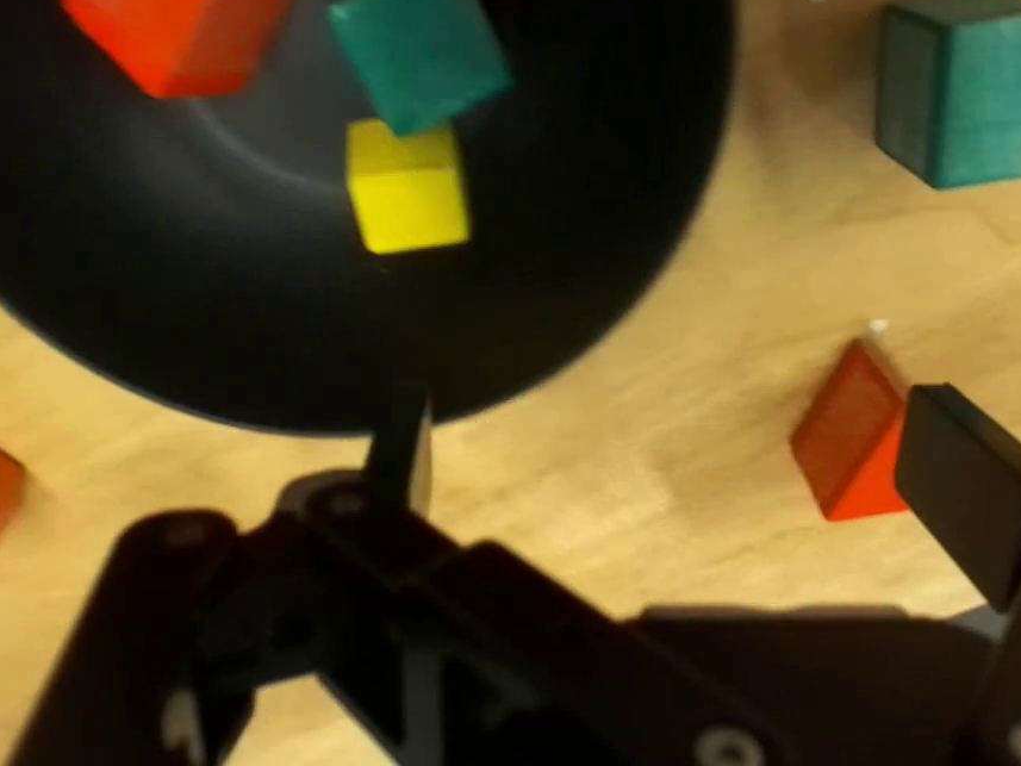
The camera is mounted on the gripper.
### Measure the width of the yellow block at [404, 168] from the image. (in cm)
2.7 centimeters

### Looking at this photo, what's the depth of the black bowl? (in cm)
23.5 centimeters

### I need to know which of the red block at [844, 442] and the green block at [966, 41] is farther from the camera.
the red block

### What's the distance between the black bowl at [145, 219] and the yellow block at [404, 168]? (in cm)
7.9 centimeters

